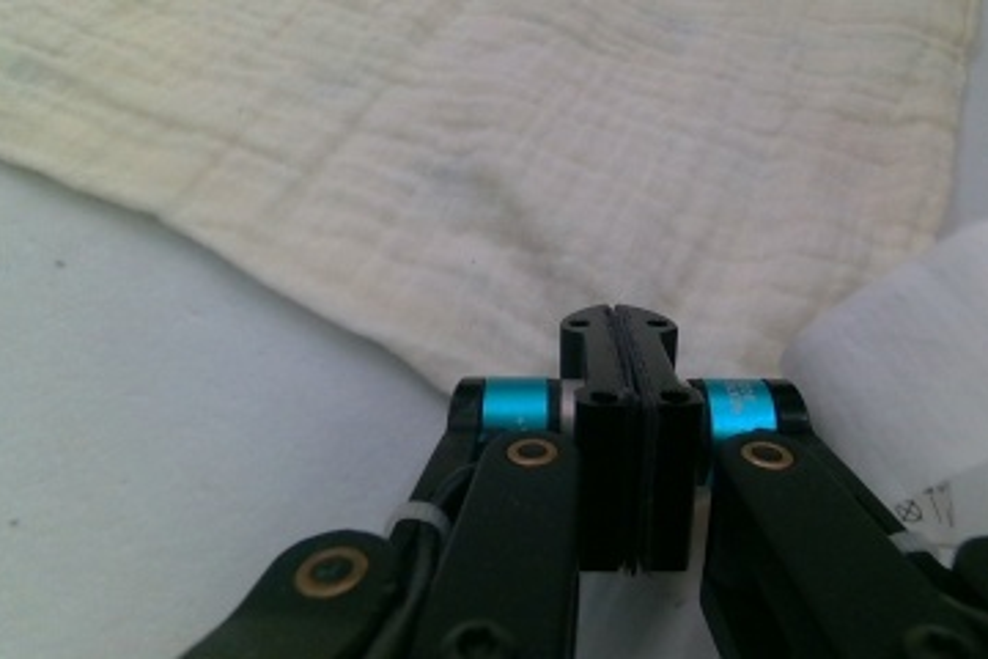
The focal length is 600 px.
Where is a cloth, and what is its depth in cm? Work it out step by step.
Location: (522, 166)
Opposite edges: (91, 193), (945, 193)
Size in the image = 945 - 91 = 854 px
True size ~ 20.4 cm
Depth = focal length * true size / size in the image = 600 * 20.4 / 854 = 14.3 cm
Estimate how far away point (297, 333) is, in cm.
12.3
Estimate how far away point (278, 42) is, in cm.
16.6
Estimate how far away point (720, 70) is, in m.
0.161
